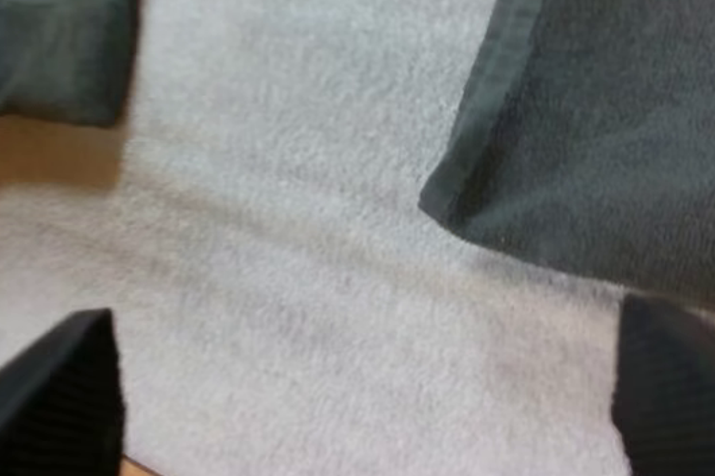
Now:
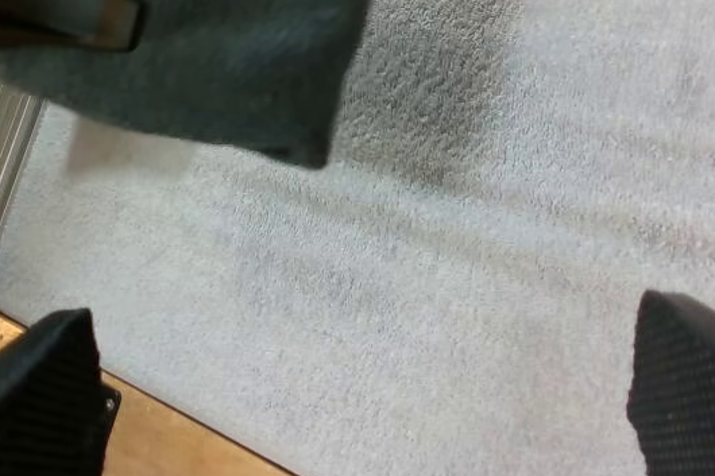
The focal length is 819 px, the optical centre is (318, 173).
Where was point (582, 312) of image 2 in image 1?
[554, 355]
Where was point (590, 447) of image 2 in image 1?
out of view
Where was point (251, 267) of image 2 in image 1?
[191, 299]
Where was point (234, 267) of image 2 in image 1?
[172, 298]
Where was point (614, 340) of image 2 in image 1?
[591, 387]
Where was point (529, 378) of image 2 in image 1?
[500, 428]
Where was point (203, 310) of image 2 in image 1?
[141, 346]
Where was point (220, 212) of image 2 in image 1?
[153, 236]
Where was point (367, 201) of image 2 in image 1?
[313, 226]
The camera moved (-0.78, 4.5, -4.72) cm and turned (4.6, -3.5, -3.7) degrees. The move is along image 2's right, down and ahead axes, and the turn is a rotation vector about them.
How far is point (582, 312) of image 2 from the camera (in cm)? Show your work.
In image 1: (554, 355)
Lens distortion: small
Without the rotation = (554, 355) rotated by (-4.6, 3.5, 3.7) degrees = (600, 447)
Parallax in y = 447 - 312 = 135 px
Pixels from centre = 447 - 173 = 274 px
Depth = (focal length * move down - pixels from centre * move ahead) / parallax = (819 * 4.5 - 274 * (-4.72)) / 135 = (3685.5 - (-1293.28)) / 135 = 4978.78 / 135 = 36.9 cm
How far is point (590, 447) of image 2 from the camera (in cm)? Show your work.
In image 1: out of view, so can't triangulate
Depth ≈ 35.4 cm
